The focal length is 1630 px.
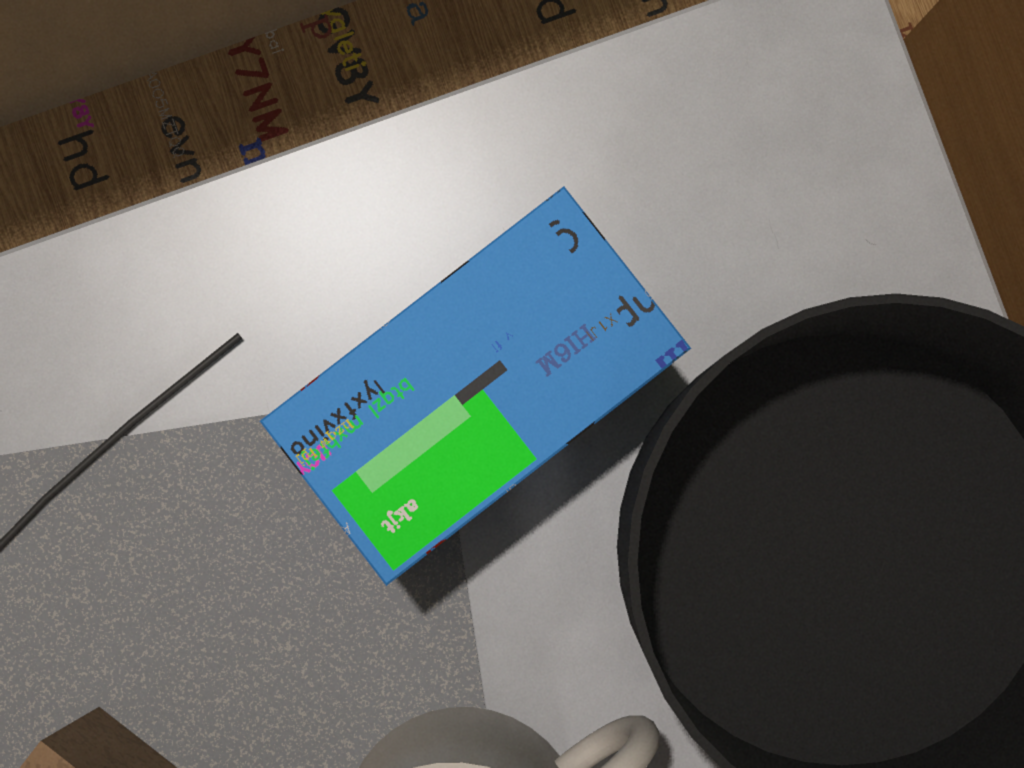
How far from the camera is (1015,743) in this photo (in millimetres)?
553

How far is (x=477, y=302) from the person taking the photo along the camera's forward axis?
536 millimetres

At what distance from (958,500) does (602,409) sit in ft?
0.512

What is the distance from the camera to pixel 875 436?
0.605 metres

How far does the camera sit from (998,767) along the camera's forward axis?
543 mm

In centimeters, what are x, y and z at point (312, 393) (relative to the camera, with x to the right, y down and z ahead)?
(-6.5, 0.3, 53.5)

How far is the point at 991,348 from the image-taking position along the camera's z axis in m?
0.551

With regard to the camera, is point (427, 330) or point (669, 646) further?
point (669, 646)

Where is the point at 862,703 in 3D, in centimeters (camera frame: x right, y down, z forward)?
(12.9, 11.8, 60.0)

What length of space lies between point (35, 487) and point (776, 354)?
0.280 metres

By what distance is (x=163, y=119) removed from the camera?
51.00 inches

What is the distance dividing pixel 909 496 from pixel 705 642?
9.3 cm

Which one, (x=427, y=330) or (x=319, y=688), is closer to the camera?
(x=427, y=330)

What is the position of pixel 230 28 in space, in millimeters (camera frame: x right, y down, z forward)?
(-217, -274, 1258)

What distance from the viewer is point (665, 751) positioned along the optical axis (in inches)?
23.73

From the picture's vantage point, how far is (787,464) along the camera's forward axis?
604 millimetres

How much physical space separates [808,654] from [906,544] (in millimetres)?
55

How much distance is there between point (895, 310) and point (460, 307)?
142mm

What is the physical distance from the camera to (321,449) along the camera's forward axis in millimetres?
534

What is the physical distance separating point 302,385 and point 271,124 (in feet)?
2.379
